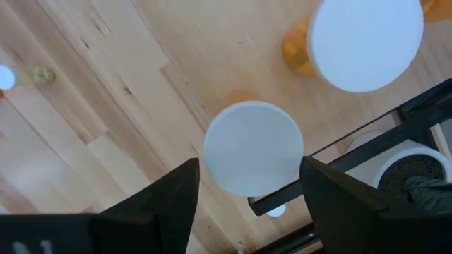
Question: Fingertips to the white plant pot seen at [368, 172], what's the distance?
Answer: Roughly 231mm.

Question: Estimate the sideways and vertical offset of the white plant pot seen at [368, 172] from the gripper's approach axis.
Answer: Right 158mm and down 91mm.

